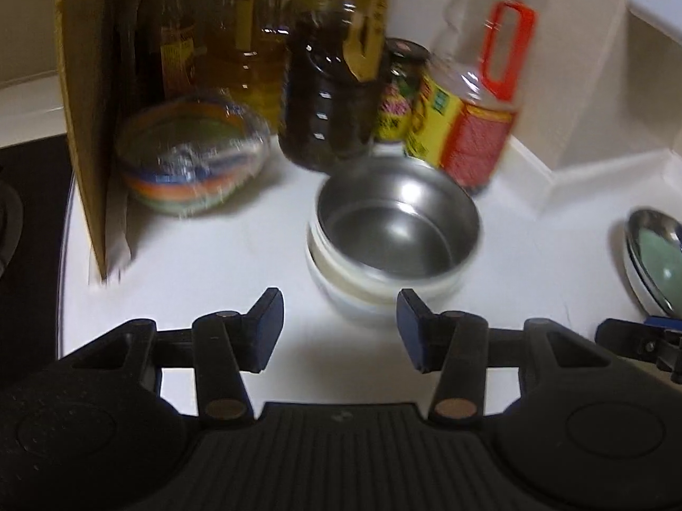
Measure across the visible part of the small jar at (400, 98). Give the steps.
Actual size ≈ 12.8 cm
Endpoints: (395, 143), (408, 40)
Apparent size = √((408 − 395)² + (143 − 40)²) = 104 px
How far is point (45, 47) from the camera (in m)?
0.418
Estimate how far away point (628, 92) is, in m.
0.375
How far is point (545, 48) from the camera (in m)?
0.382
